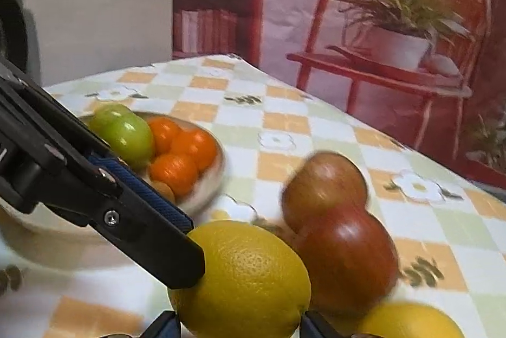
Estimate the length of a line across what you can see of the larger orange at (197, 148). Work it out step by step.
Real size: about 3.8 cm
Edges: (177, 134), (214, 159)
Apparent size = sqrt((214 - 177)^2 + (159 - 134)^2) = 45 px
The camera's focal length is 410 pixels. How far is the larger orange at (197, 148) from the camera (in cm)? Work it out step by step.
Depth = focal length * real size / apparent size = 410 * 3.8 / 45 = 34.6 cm
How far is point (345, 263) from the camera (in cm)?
20.6
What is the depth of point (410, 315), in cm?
17.2
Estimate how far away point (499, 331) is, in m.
0.23
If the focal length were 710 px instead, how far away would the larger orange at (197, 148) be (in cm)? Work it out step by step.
Depth = focal length * real size / apparent size = 710 * 3.8 / 45 = 60.0 cm
